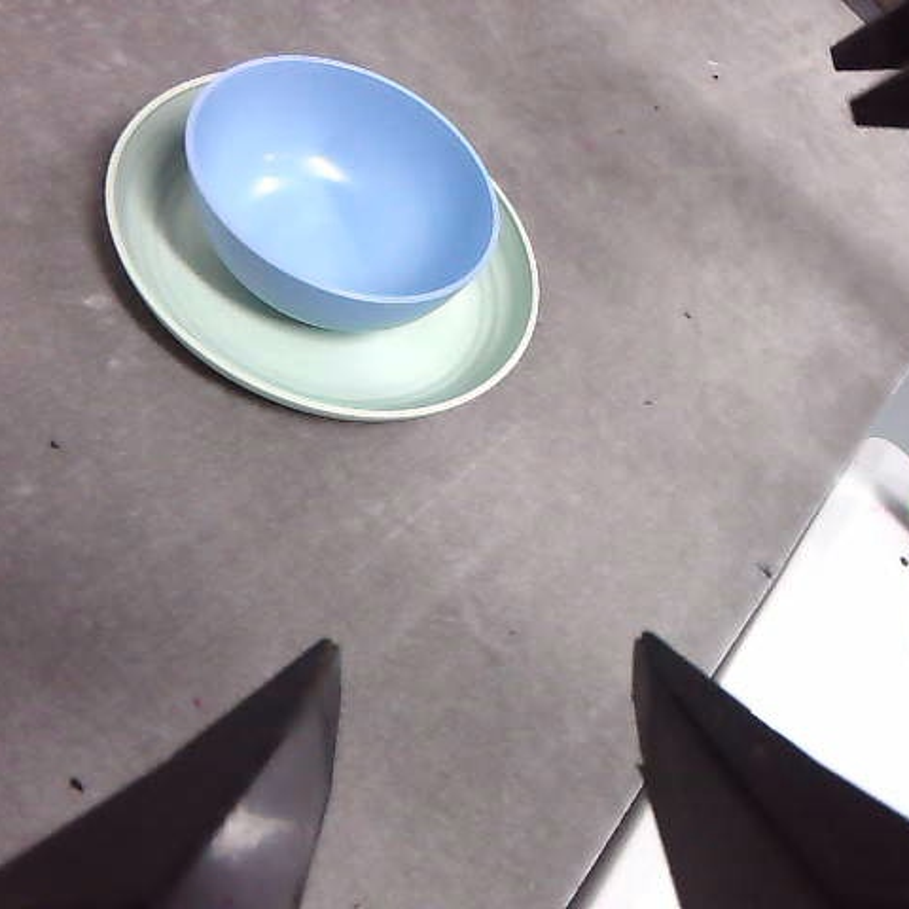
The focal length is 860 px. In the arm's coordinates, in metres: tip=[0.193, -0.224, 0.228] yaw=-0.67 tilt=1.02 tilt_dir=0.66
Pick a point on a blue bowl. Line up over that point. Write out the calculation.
Blue bowl: pixel (339, 186)
Where the gripper would land: (270, 890)
Gap right in the picture ≈ -0.014 m (measured parallel to the ground, though from here the point appears right of the landing spot)
Gap up in the picture ≈ 0.319 m
Picture right, in the arm's axes = (cos(yaw), sin(yaw)) = (cos(-0.67), sin(-0.67)) = (0.784, -0.621)
Picture up, in the arm's axes = (-sin(yaw), cos(yaw)) = (0.621, 0.784)
Move = gap right · picture right + gap up · picture up = -0.014 · (0.784, -0.621) + 0.319 · (0.621, 0.784) = (0.187, 0.259) m
New position = tip + move = (0.193, -0.224) + (0.187, 0.259) = (0.380, 0.035) m
Length of the move = √(0.187² + 0.259²) = 0.319 m
Lined up before moving (within 0.02 m)? 0.319 ≥ 0.02, so no
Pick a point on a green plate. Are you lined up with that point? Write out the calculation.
Green plate: pixel (476, 341)
Where the gripper would land: (270, 890)
Gap right in the picture ≈ 0.064 m
Gap up in the picture ≈ 0.246 m
Picture right, in the arm's axes = (cos(yaw), sin(yaw)) = (cos(-0.67), sin(-0.67)) = (0.784, -0.621)
Picture up, in the arm's axes = (-sin(yaw), cos(yaw)) = (0.621, 0.784)
Move = gap right · picture right + gap up · picture up = 0.064 · (0.784, -0.621) + 0.246 · (0.621, 0.784) = (0.203, 0.153) m
New position = tip + move = (0.193, -0.224) + (0.203, 0.153) = (0.396, -0.071) m
Length of the move = √(0.203² + 0.153²) = 0.254 m
Lined up (within 0.02 m)? 0.254 ≥ 0.02, so no
